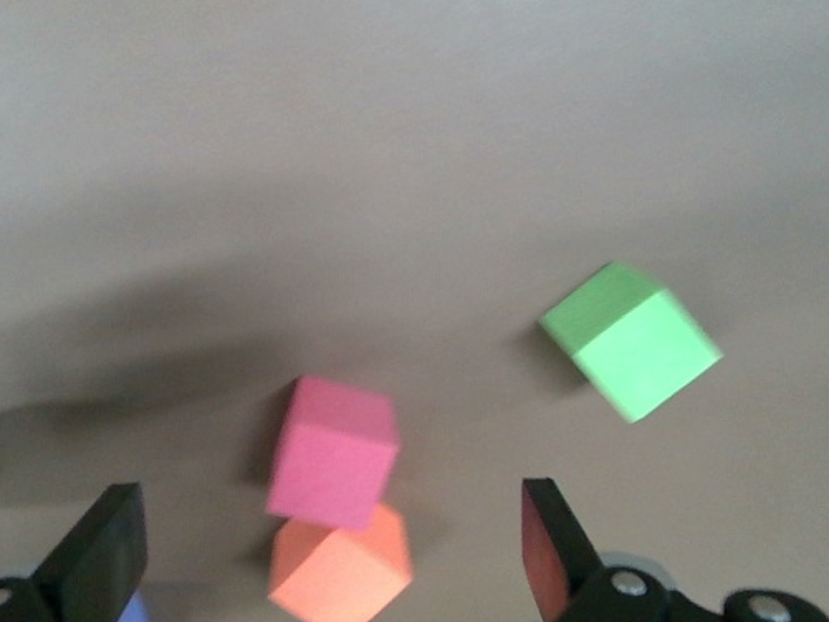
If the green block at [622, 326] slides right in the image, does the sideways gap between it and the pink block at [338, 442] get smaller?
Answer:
no
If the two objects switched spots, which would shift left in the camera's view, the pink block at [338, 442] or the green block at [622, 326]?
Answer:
the green block
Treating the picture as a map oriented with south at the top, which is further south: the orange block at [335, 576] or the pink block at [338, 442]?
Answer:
the pink block
